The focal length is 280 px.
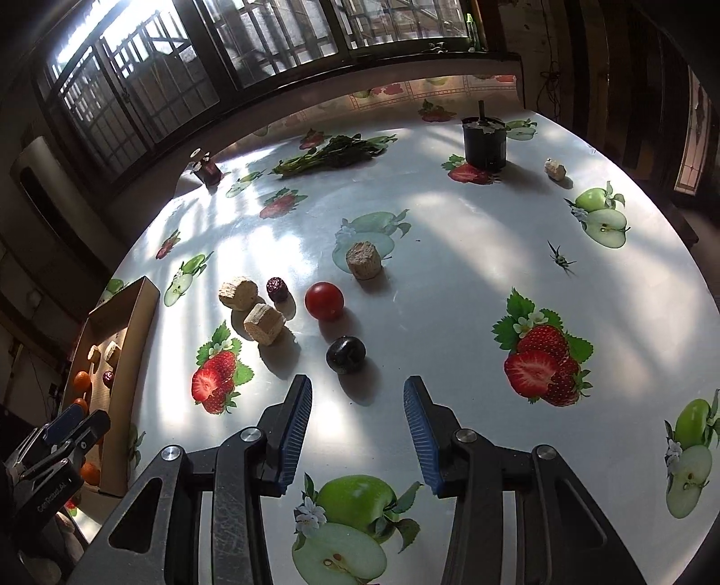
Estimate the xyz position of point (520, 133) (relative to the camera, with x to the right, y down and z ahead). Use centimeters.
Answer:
(27.5, -29.6, 32.8)

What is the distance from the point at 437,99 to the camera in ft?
1.424

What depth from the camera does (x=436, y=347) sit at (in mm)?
184

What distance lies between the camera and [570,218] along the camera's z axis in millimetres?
212

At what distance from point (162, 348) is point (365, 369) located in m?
0.248

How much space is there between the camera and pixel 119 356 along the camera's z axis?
231 millimetres

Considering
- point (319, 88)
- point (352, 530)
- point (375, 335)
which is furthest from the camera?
point (319, 88)

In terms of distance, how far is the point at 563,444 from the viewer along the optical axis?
0.389 ft

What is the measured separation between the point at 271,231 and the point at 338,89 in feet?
3.386

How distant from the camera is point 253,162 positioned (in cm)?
55.1

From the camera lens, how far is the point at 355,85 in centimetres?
89.0

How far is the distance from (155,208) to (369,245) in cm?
186.6

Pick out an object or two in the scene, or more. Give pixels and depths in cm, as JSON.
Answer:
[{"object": "red tomato", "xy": [324, 301], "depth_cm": 20.7}, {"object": "red date", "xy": [277, 288], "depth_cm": 23.9}, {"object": "lone tan chunk", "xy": [555, 169], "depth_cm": 23.8}, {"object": "dark plum", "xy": [345, 354], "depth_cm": 17.8}, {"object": "small dark jar", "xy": [209, 170], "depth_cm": 55.9}, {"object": "black pot", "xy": [485, 140], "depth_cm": 26.0}]

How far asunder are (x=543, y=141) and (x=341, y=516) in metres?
0.514

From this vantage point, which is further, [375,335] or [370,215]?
[370,215]

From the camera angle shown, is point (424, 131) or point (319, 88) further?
point (319, 88)

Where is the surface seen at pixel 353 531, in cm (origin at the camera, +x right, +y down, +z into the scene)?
(-0.1, 13.2, 12.7)

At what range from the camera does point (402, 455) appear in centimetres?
14.9
